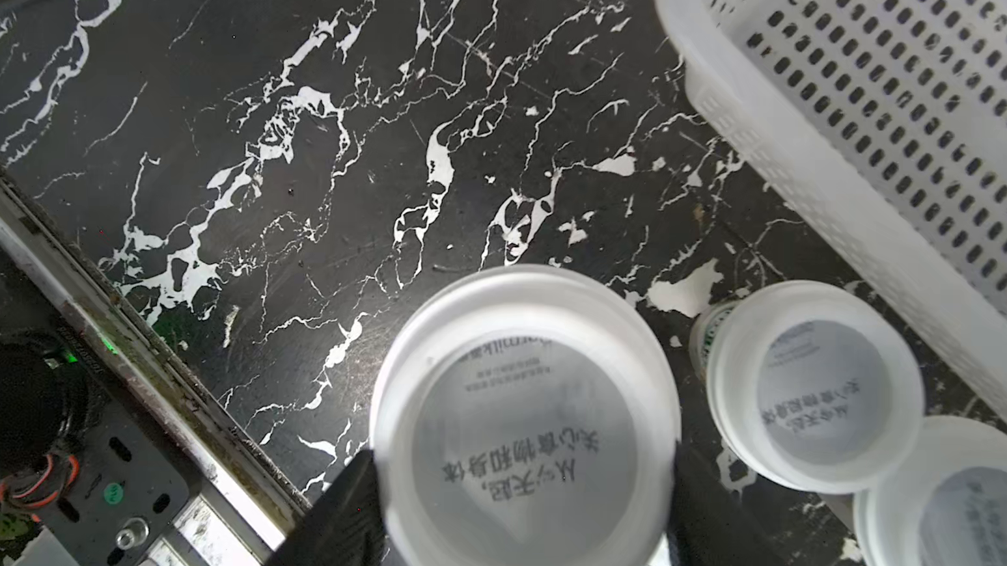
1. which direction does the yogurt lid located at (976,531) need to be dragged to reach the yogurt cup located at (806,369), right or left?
left
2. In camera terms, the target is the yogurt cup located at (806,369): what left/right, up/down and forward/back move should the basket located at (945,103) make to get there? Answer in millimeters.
left by 123 mm, then down by 112 mm, then back by 73 mm
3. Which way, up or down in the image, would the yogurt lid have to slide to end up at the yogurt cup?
up
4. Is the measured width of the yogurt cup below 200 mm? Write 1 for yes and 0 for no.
1
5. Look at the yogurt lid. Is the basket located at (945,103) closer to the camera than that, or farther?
farther
